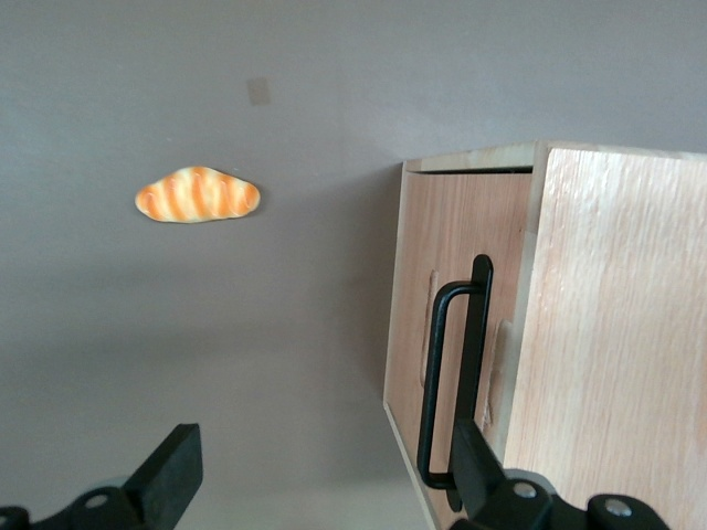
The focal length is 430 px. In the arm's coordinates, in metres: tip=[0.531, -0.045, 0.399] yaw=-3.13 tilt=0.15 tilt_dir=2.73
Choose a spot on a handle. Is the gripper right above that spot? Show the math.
Handle: pixel (477, 287)
Going straight down, the gripper lands at: (303, 243)
Gap right in the image: about 0.118 m
Gap up in the image: about 0.007 m, ignoring height (the point only appears below the landing spot because of the viewpoint)
Image right, in the arm's axes = (cos(yaw), sin(yaw)) = (cos(-3.13), sin(-3.13)) = (-1.000, -0.012)
Image up, in the arm's axes = (-sin(yaw), cos(yaw)) = (0.012, -1.000)
Move = gap right * image right + gap up * image up = 0.118 * (-1.000, -0.012) + 0.007 * (0.012, -1.000) = (-0.118, -0.008) m
Goal = tip + move = (0.531, -0.045) + (-0.118, -0.008) = (0.413, -0.053) m
Length of the move = sqrt((-0.118)^2 + (-0.008)^2) = 0.118 m
Lined up (within 0.02 m)? 0.118 >= 0.02, so no
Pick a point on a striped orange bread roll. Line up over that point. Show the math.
Striped orange bread roll: pixel (194, 193)
Going straight down, the gripper lands at: (303, 243)
Gap right in the image: about -0.120 m
Gap up in the image: about 0.066 m
Image right, in the arm's axes = (cos(yaw), sin(yaw)) = (cos(-3.13), sin(-3.13)) = (-1.000, -0.012)
Image up, in the arm's axes = (-sin(yaw), cos(yaw)) = (0.012, -1.000)
Move = gap right * image right + gap up * image up = -0.120 * (-1.000, -0.012) + 0.066 * (0.012, -1.000) = (0.121, -0.065) m
Goal = tip + move = (0.531, -0.045) + (0.121, -0.065) = (0.652, -0.110) m
Length of the move = sqrt(0.121^2 + (-0.065)^2) = 0.137 m
Lined up before moving (within 0.02 m)? 0.137 >= 0.02, so no
